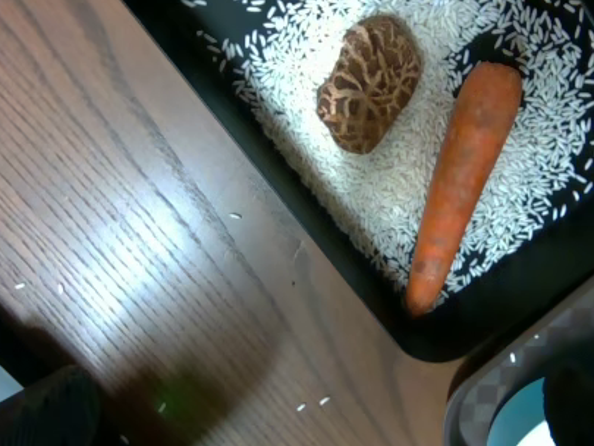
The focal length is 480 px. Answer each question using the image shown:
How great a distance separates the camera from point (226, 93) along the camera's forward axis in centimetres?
24.2

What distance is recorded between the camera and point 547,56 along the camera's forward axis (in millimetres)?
233

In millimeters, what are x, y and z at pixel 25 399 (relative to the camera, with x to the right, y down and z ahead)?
(-43, 28, 78)

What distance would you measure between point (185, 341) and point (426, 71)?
19.8cm

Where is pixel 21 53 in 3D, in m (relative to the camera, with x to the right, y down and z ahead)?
(-0.139, -0.085, 0.246)

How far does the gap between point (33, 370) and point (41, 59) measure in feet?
0.548

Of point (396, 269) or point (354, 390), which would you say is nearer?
point (396, 269)

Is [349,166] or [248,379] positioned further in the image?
[248,379]

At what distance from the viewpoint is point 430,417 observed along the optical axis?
0.285m

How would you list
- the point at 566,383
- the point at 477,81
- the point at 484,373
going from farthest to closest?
the point at 484,373
the point at 477,81
the point at 566,383

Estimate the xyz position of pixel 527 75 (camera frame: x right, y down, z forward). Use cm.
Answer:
(11.7, -7.5, 23.5)

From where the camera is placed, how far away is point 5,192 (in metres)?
0.262

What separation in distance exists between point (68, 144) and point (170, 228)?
68mm

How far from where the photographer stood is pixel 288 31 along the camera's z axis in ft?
0.770

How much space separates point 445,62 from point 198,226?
0.506 feet

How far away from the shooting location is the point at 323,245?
9.55 inches

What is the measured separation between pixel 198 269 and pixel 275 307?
0.156 ft

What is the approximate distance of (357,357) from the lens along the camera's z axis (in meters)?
0.276

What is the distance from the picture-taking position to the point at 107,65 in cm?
24.4

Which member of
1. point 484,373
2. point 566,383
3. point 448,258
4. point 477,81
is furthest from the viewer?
point 484,373

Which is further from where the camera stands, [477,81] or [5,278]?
[5,278]

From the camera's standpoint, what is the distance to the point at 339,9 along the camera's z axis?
23.1 centimetres

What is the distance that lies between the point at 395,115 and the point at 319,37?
5.5 centimetres
